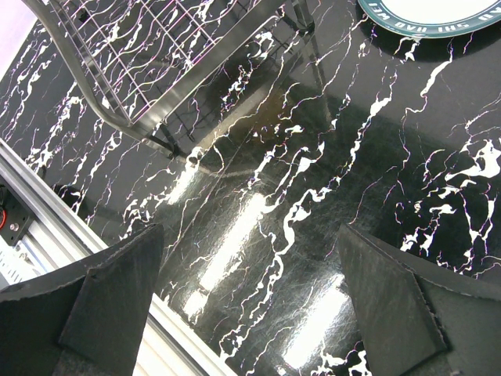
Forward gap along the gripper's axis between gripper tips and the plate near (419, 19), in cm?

30.0 cm.

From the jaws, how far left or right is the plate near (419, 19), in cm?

Right 19.7 cm.

